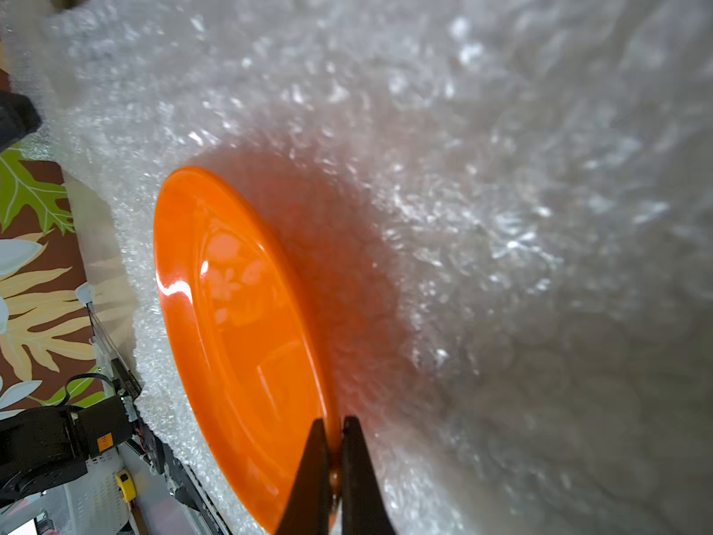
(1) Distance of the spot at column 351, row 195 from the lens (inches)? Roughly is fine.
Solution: ~4 in.
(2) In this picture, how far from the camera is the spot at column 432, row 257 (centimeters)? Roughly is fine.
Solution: ~8 cm.
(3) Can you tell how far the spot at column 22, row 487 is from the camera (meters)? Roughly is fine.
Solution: ~0.30 m.
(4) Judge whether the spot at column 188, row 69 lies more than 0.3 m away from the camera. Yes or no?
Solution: No.
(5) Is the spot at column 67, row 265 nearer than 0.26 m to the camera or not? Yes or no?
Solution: No.
